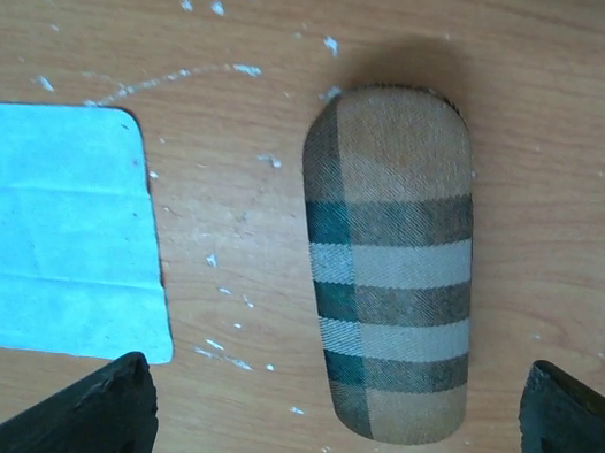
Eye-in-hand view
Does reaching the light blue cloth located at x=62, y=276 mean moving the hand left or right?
left
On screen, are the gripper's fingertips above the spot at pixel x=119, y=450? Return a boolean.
True
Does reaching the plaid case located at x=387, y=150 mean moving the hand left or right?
right
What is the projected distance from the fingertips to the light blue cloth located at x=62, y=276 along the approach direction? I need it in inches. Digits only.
5
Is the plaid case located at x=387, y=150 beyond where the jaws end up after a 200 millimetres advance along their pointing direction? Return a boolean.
False
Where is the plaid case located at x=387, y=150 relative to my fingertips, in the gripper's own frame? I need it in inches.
1 to the right, then 1 up, then 3 forward
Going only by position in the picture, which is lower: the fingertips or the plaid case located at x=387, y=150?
The fingertips
